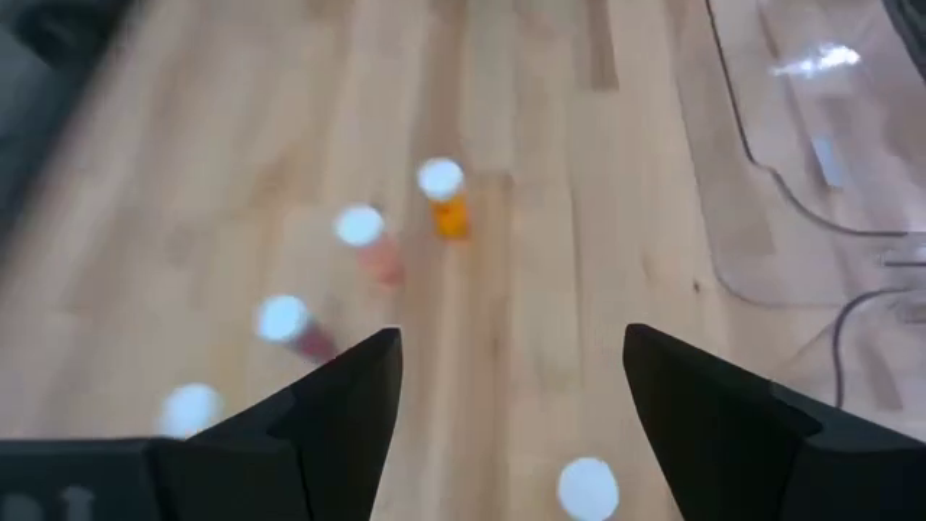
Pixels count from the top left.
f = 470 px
Numbering the items starting from the image's right edge, which gets number 1, the bottle at column 439, row 172 or the wide white cap at column 284, row 317?
[1] the wide white cap
[2] the bottle
=> [2]
If a divider is placed between the wide white cap at column 284, row 317 and the bottle at column 439, row 172, on which side of it in the image does the wide white cap at column 284, row 317 end up, left or right?
[1] left
[2] right
=> [1]
